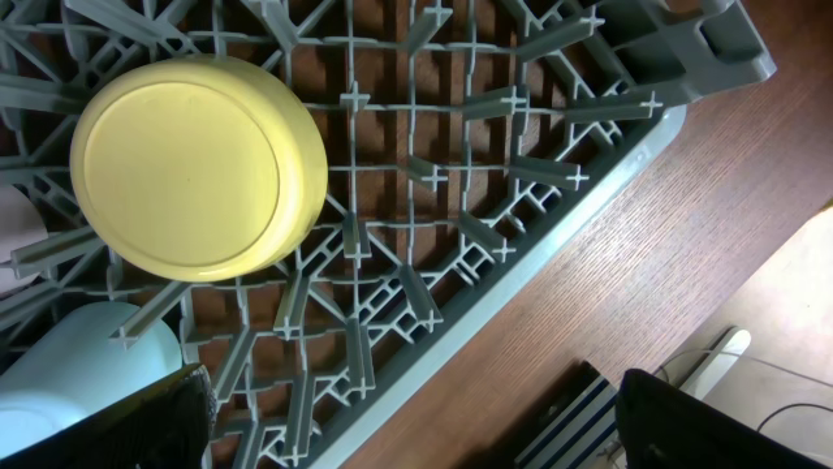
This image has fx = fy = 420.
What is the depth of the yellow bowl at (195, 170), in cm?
18.6
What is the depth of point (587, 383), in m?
0.347
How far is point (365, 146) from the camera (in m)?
0.285
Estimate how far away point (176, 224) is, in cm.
19.1
